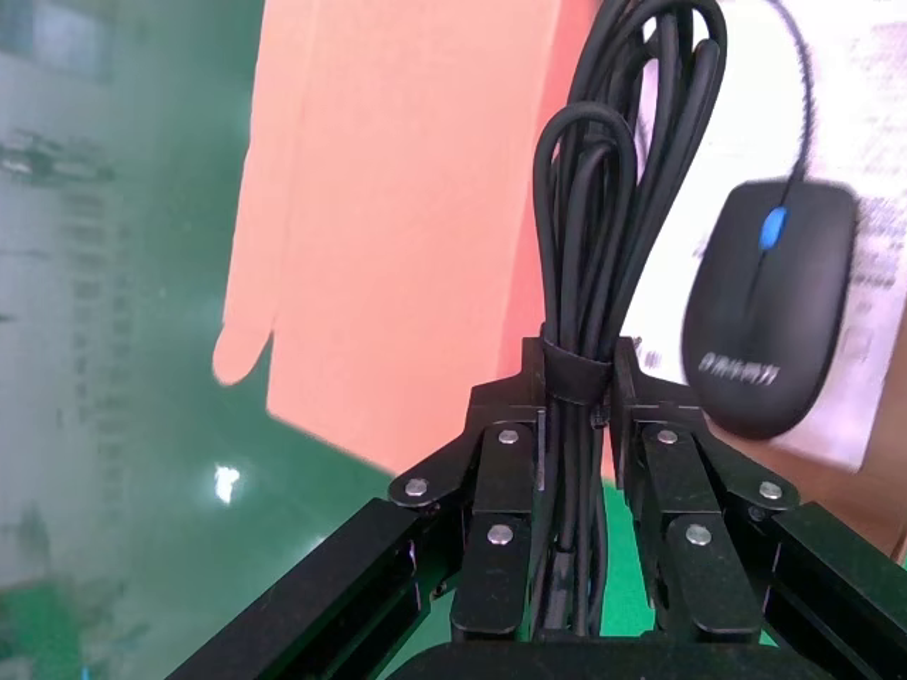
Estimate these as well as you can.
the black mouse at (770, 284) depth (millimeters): 254
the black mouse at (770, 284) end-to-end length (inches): 4.2
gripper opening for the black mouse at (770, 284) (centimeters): 6.3
